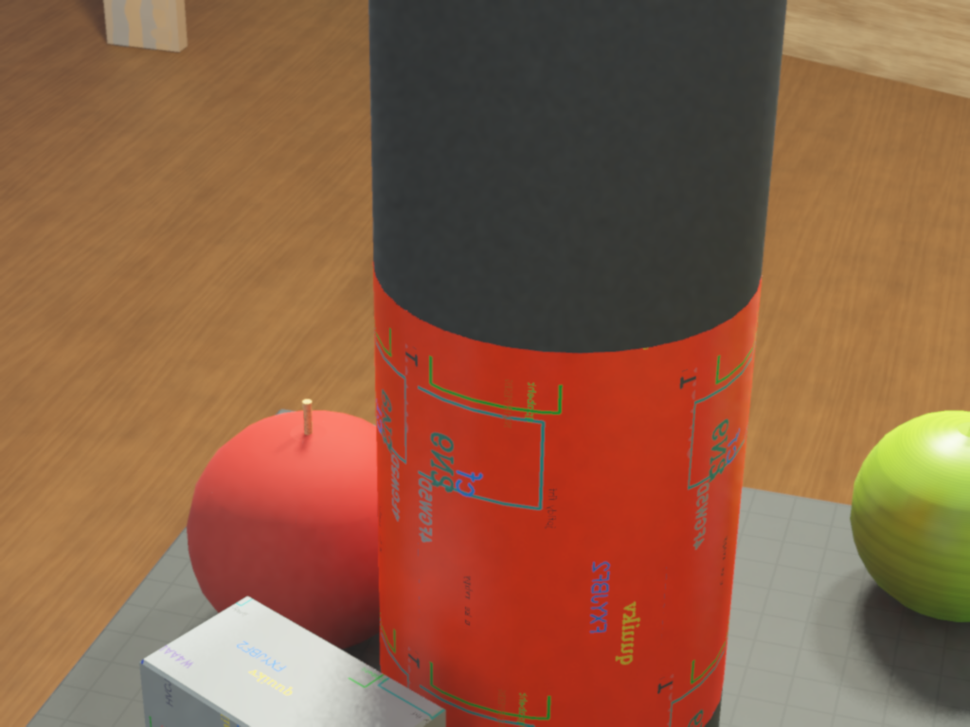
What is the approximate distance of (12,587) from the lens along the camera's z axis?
1842mm

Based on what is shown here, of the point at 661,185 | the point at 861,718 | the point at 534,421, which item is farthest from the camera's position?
the point at 861,718

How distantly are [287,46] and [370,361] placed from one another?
116.3 cm

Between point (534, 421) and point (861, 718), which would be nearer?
point (534, 421)

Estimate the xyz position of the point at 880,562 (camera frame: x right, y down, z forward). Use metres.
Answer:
(0.117, 0.059, 0.546)

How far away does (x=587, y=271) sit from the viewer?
37.4 centimetres

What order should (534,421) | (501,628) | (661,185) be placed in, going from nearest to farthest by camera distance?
(661,185), (534,421), (501,628)

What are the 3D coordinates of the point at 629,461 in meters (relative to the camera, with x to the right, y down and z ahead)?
(0.031, 0.021, 0.398)

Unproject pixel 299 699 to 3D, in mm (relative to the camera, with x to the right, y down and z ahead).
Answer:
(-42, 76, 418)

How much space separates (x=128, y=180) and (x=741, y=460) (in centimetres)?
239.7

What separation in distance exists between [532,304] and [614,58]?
5.5 cm

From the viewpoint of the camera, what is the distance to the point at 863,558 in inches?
21.90

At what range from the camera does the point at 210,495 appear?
1.706 ft

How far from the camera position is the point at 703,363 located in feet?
1.299

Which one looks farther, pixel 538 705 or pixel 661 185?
pixel 538 705

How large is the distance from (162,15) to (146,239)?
0.776m

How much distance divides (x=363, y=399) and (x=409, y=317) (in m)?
1.783

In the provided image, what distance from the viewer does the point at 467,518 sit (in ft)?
1.345

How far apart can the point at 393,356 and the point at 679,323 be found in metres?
0.066

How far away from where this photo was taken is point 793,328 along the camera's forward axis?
2347mm

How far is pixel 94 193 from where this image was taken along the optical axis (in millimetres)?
2691

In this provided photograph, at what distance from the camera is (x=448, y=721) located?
0.441 m
